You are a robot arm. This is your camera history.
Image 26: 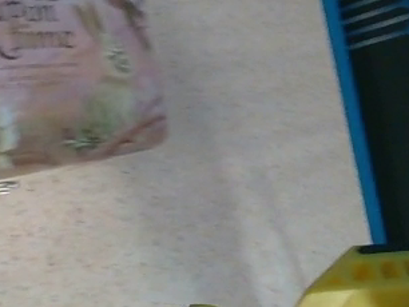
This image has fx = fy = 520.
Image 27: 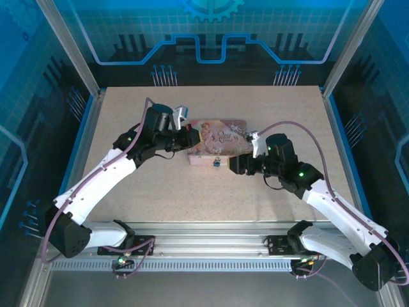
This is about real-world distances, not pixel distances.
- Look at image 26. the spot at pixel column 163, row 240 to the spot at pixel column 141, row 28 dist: 0.187 m
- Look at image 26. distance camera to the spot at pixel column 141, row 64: 0.336 m
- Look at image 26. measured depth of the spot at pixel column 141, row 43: 0.339 m
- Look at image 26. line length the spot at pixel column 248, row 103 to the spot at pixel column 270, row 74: 0.059 m
